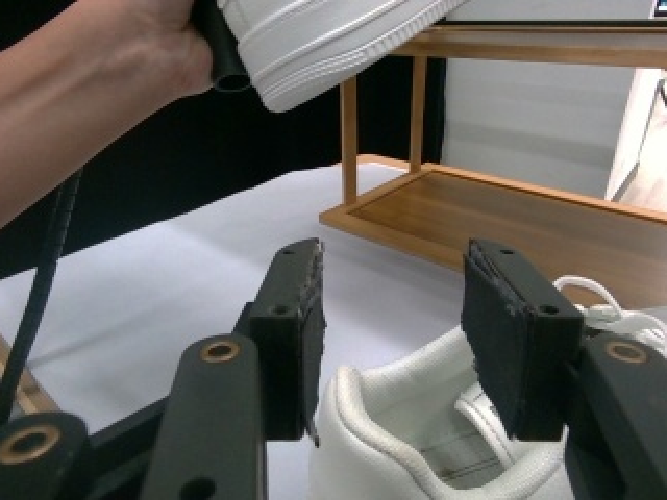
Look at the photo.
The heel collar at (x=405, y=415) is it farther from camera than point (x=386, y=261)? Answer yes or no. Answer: no
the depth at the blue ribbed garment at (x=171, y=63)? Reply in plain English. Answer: I'd need a view that shows the blue ribbed garment, and this one doesn't.
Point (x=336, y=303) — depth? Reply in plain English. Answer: Close to 38.1 cm.
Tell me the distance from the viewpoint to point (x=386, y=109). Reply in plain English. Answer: Roughly 187.3 cm.
